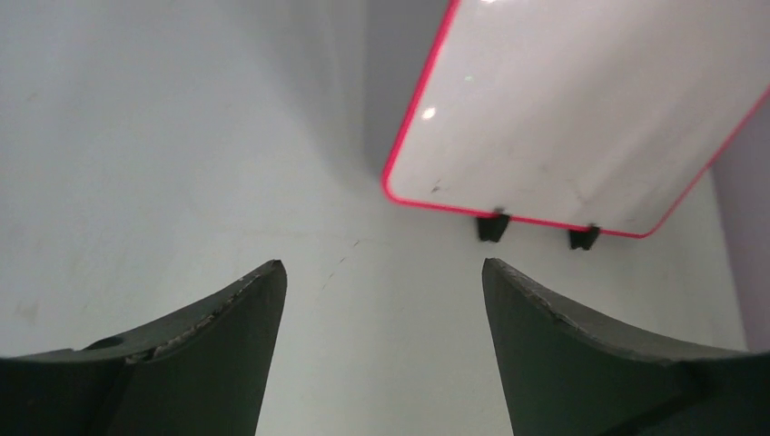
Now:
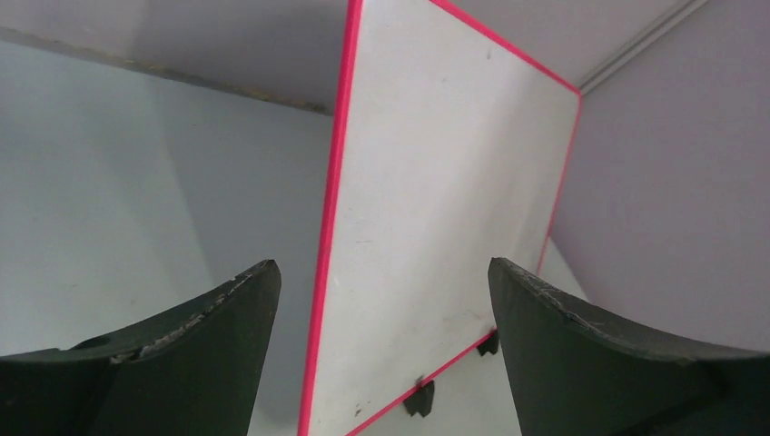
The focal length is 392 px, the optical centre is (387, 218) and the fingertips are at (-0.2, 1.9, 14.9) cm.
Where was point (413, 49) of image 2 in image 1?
out of view
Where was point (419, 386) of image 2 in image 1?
[496, 215]
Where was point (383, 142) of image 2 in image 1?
out of view
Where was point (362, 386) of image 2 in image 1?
[447, 167]
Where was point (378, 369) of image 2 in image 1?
[464, 163]
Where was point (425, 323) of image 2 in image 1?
[521, 155]
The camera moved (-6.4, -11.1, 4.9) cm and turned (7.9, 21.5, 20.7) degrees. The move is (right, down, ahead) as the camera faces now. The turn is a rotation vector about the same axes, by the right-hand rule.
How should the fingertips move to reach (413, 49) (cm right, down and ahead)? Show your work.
In image 1: out of view, so can't triangulate
Estimated depth ≈ 22.3 cm
Right of the camera = (x − centre x) × depth / focal length = (413 − 387) × 22.3 / 392 = 1.5 cm
Down from the camera = (y − centre y) × depth / focal length = (49 − 218) × 22.3 / 392 = -9.6 cm
Offset = (right, down, depth) − fingertips = (1.5, -9.6, 22.3) − (-0.2, 1.9, 14.9) = (1.7, -11.5, 7.4) cm
Is that point where the fingertips would close? no
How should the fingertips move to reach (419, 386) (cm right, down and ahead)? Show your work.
In image 1: (496, 215)
Lens distortion: small
Without the rotation = (496, 215) rotated by (-7.9, -21.5, -20.7) degrees = (351, 257)
Parallax in y = 257 − 386 = -129 px
Pixels from centre = 257 − 218 = 39 px
Depth = (focal length × move down − pixels from centre × move ahead) / parallax = (392 × (-11.1) − 39 × 4.9) / (-129) = (-4351.2 − 191.1) / (-129) = -4542.3 / (-129) = 35.2 cm
Right of the camera = (x − centre x) × depth / focal length = (419 − 387) × 35.2 / 392 = 2.9 cm
Down from the camera = (y − centre y) × depth / focal length = (386 − 218) × 35.2 / 392 = 15.1 cm
Offset = (right, down, depth) − fingertips = (2.9, 15.1, 35.2) − (-0.2, 1.9, 14.9) = (3.1, 13.2, 20.3) cm
Is that point where the fingertips would close? no
